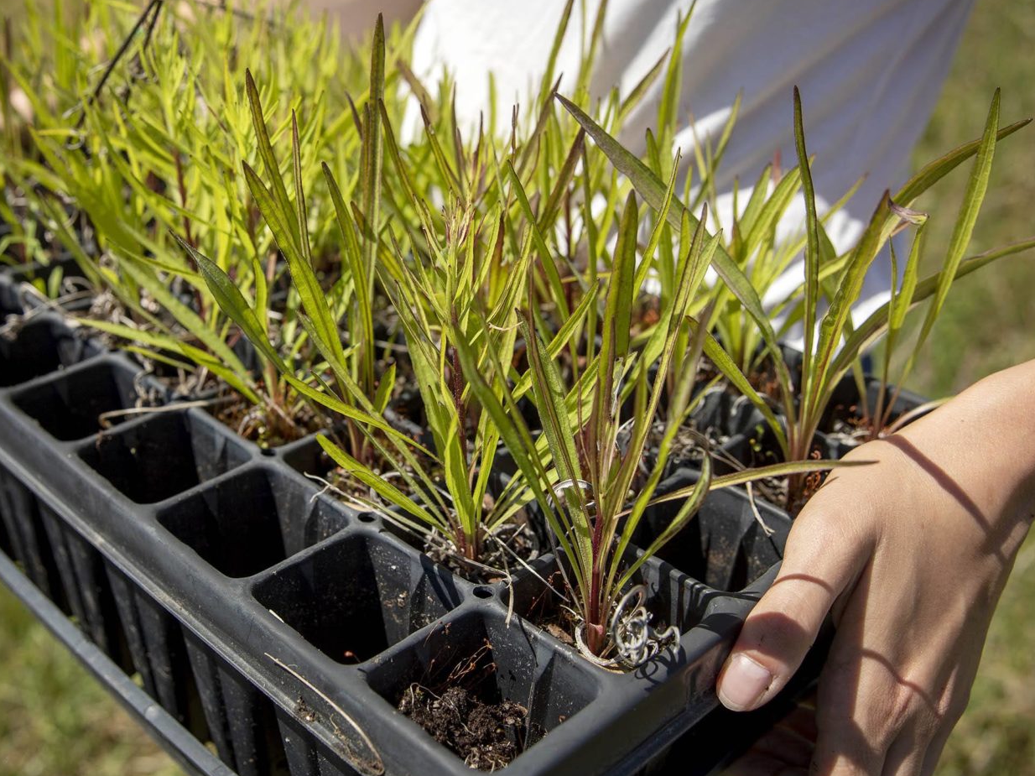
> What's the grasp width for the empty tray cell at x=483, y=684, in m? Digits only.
0.042
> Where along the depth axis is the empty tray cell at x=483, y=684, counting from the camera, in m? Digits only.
0.383
